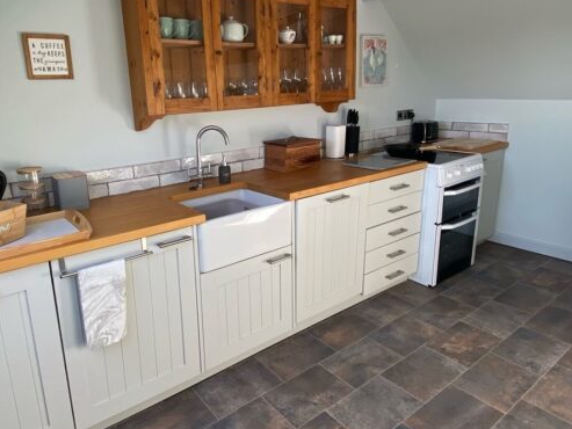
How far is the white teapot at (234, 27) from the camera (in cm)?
237.7
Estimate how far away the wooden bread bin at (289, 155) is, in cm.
284.3
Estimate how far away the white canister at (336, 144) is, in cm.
314.5
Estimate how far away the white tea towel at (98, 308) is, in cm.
169.0
